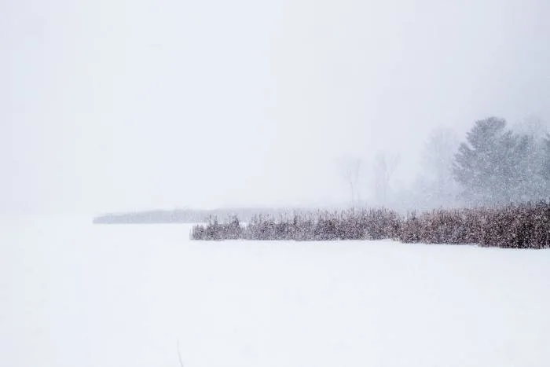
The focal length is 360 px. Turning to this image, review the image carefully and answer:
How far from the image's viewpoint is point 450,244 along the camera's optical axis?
14.1m

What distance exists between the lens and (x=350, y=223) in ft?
54.2

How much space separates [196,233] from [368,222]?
318 inches

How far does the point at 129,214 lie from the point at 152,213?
2.82 meters

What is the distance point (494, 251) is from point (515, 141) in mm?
24452

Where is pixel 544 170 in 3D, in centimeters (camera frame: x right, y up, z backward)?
(2219, 103, -2984)

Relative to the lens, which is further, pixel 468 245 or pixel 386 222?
pixel 386 222

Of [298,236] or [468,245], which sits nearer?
[468,245]

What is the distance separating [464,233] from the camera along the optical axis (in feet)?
46.0

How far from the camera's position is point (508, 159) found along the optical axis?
30359 millimetres

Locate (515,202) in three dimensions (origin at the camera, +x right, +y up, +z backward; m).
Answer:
(20.29, -1.59, -30.58)

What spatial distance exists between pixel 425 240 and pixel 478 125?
22628 mm

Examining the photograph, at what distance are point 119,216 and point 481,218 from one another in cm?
3251

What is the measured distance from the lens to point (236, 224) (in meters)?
17.5

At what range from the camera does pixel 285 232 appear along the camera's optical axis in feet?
56.0

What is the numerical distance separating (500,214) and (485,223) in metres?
0.71

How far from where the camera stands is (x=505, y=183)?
3075 cm

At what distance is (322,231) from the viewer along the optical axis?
1677cm

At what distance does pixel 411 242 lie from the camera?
14.9 meters

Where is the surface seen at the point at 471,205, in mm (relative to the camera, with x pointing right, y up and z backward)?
(18025, -2023, -33375)
